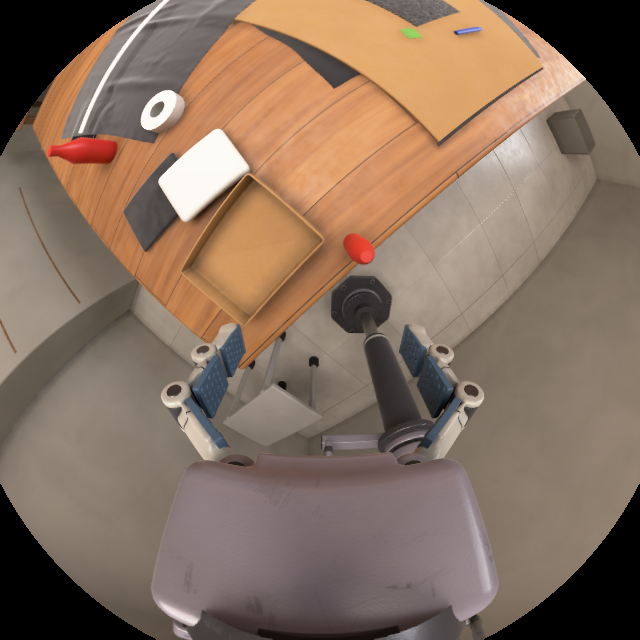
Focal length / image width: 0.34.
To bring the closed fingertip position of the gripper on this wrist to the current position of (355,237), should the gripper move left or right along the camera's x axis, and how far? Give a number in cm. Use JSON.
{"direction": "right", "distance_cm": 6.0}

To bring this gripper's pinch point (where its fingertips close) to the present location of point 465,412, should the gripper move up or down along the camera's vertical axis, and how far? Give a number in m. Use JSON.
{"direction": "down", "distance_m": 0.029}

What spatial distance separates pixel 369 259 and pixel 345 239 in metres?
0.122

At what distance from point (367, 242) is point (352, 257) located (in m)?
0.035

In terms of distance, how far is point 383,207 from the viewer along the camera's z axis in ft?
1.283

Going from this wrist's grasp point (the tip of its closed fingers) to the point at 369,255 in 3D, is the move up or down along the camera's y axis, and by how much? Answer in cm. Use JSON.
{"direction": "up", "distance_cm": 10.7}

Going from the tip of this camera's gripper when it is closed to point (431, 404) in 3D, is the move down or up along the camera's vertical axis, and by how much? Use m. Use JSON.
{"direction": "down", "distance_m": 0.031}

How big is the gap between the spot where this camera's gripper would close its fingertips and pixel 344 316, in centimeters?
107.5

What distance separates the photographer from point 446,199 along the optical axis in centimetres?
95.8

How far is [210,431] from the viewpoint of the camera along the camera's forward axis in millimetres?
64

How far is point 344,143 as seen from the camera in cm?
32.8

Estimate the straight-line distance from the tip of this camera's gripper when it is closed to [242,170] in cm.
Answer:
38.6

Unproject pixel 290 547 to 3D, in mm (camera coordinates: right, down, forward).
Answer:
(-6, 44, 25)

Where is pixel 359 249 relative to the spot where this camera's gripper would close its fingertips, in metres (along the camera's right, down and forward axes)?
(0.058, -0.118, 0.171)

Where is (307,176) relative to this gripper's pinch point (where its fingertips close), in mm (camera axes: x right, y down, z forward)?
(-27, -296, 224)

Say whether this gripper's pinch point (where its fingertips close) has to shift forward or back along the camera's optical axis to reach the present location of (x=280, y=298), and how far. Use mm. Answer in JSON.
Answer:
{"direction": "forward", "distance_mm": 350}

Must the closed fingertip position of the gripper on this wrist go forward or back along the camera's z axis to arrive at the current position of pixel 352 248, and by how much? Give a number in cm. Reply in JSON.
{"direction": "forward", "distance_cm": 18.8}

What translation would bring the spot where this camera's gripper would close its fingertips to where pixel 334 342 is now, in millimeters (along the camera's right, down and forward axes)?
(93, 136, 1272)

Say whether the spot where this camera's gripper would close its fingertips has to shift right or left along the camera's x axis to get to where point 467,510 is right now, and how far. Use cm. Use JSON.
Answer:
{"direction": "right", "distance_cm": 3.1}

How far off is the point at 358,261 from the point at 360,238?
0.049 meters
